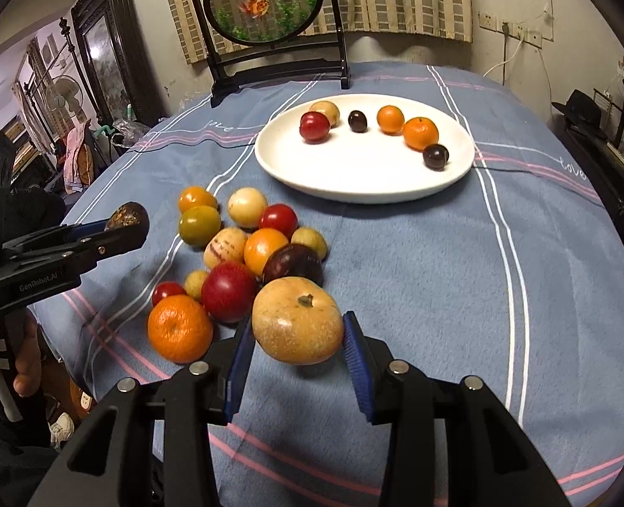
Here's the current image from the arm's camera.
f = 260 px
What is the true 3D distance from point column 491, row 141 to point column 101, row 270? 53.7 centimeters or so.
Point column 274, row 59 is how far from the camera? About 103.2 centimeters from the camera.
what depth is point column 246, row 91 at Approximately 54.4 centimeters.
Depth estimate for point column 125, row 103, please. The depth is 116.0 centimeters.
What's the camera's distance to point column 491, row 141? Approximately 26.9 centimeters.
Estimate how far from the lens point column 418, row 67 is. The camera is 51.3 centimeters from point column 418, row 67.
